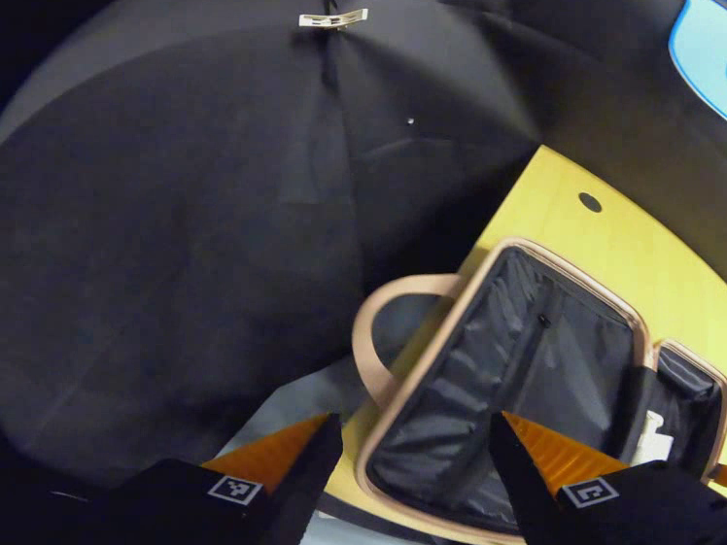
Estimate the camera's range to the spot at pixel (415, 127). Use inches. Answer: Approximately 21.7 in.
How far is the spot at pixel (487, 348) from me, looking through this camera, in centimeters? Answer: Approximately 25.3 cm.
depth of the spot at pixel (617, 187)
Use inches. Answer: Approximately 18.5 in.
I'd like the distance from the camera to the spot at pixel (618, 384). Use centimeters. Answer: Approximately 22.4 cm.
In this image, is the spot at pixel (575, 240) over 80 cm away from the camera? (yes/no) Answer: No.
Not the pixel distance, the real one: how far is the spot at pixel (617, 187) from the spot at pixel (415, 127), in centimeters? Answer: Approximately 44.5 cm.
